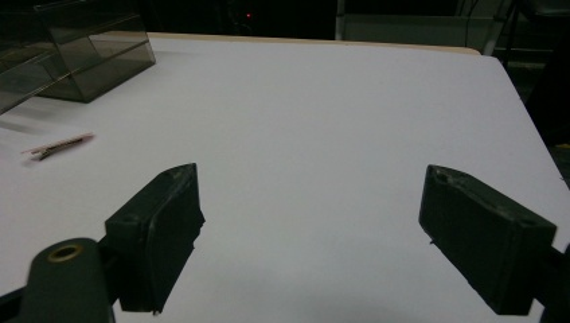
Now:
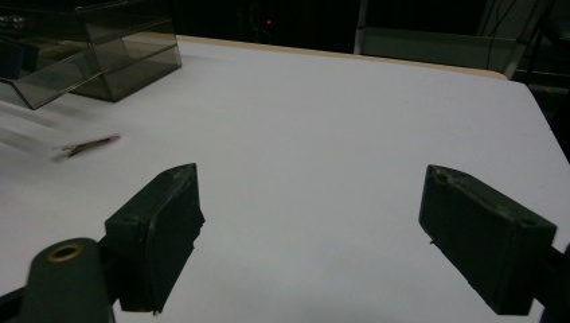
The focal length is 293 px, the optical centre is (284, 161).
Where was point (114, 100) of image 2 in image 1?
[86, 100]
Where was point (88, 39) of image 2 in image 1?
[51, 39]
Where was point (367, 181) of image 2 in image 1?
[342, 162]
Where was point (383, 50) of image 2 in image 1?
[364, 36]
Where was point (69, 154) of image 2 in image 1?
[39, 157]
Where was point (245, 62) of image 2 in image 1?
[220, 55]
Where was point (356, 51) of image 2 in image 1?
[337, 38]
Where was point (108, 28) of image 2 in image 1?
[72, 27]
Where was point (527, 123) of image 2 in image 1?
[499, 95]
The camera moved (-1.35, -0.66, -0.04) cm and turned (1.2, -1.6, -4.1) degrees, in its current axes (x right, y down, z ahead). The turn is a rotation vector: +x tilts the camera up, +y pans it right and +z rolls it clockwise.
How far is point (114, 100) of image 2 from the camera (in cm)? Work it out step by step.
In image 1: (86, 100)
Lens distortion: small
With the camera's turn undone = (86, 100) rotated by (-1.2, 1.6, 4.1) degrees = (103, 94)
Disparity in x = 103 - 114 = -11 px
Pixels from centre = 103 - 284 = -181 px
Depth = (focal length · move right - pixels from centre · move ahead) / disparity = (293 · (-1.35) - (-181) · (-0.04)) / (-11) = (-395.55 - 7.24) / (-11) = -402.79 / (-11) = 36.6 cm
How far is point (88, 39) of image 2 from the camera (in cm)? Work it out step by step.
In image 1: (51, 39)
Lens distortion: small
With the camera's turn undone = (51, 39) rotated by (-1.2, 1.6, 4.1) degrees = (75, 33)
Disparity in x = 75 - 88 = -13 px
Pixels from centre = 75 - 284 = -209 px
Depth = (focal length · move right - pixels from centre · move ahead) / disparity = (293 · (-1.35) - (-209) · (-0.04)) / (-13) = (-395.55 - 8.36) / (-13) = -403.91 / (-13) = 31.1 cm
